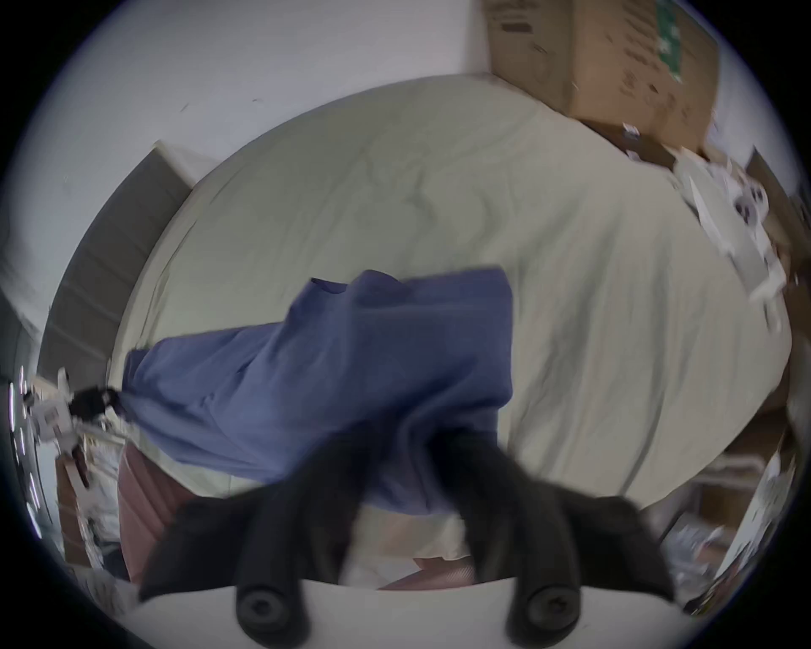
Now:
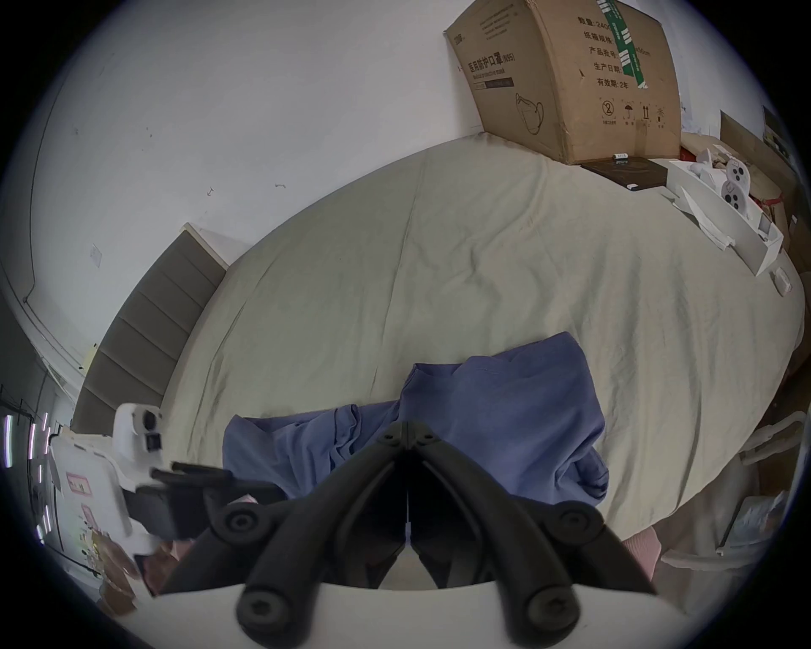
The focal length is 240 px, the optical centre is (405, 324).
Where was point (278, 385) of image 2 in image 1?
[203, 300]
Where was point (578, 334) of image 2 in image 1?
[520, 276]
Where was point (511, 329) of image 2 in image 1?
[438, 257]
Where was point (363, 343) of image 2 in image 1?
[281, 257]
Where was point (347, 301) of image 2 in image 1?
[282, 214]
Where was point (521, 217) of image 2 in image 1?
[492, 147]
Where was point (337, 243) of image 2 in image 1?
[294, 157]
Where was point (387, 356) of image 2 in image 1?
[299, 272]
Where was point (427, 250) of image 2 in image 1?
[376, 167]
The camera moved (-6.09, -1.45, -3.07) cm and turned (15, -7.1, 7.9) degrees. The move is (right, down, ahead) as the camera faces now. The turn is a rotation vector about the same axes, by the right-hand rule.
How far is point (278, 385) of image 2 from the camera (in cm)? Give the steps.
In image 1: (203, 300)
Lens distortion: too large to triangulate
Depth by eye ≈ 32.5 cm
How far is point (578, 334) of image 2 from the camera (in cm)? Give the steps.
In image 1: (520, 276)
Lens distortion: too large to triangulate
Depth by eye ≈ 19.6 cm
